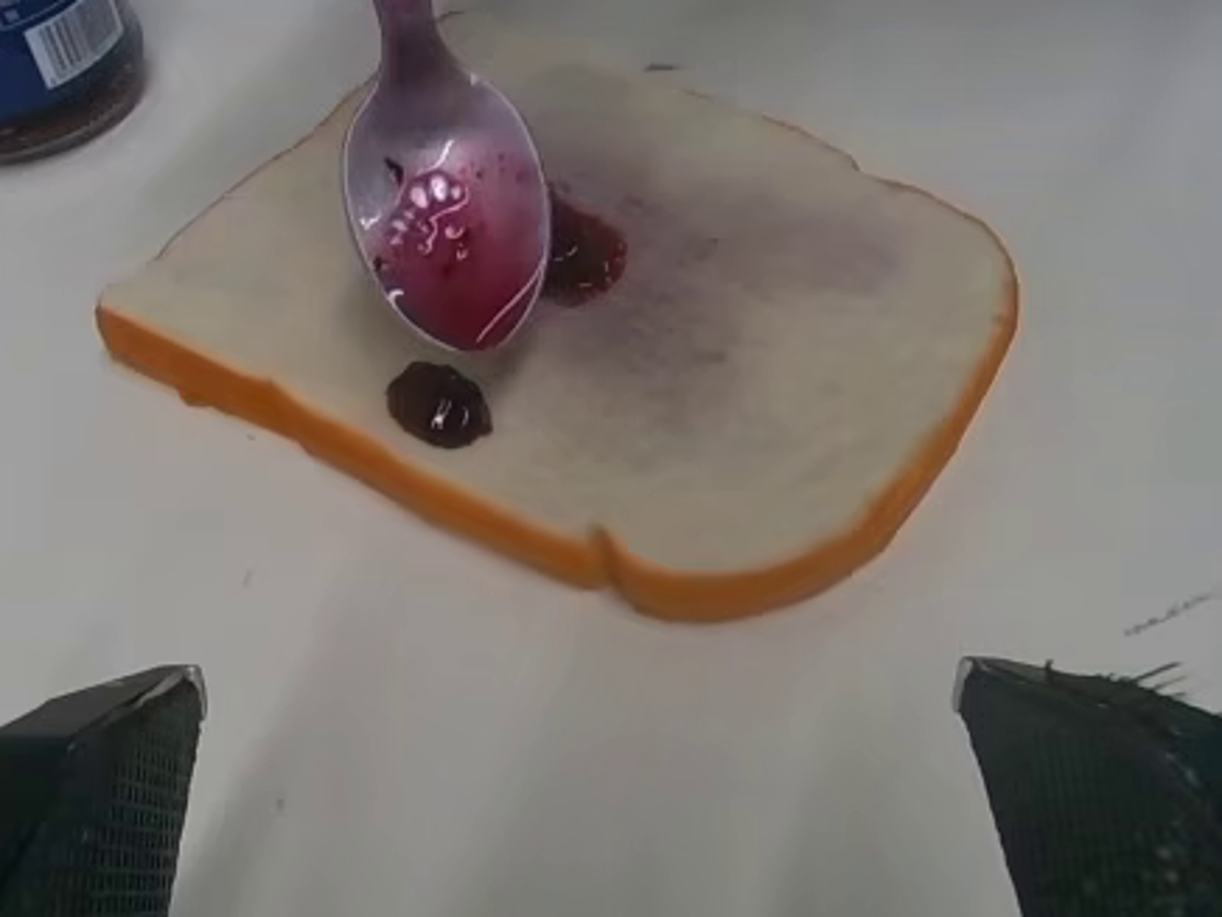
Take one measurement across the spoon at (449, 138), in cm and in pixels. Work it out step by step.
True span ≈ 2.7 cm
Edges: (346, 138), (531, 138)
Apparent span = 531 - 346 = 185 px
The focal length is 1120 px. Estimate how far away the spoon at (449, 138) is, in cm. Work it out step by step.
Depth = focal length × true span / apparent span = 1120 × 2.7 / 185 = 16.3 cm
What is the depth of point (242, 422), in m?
0.195
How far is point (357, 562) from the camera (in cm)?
17.7
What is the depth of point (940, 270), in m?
0.191
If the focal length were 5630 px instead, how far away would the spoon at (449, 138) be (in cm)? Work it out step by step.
Depth = focal length × true span / apparent span = 5630 × 2.7 / 185 = 82.2 cm
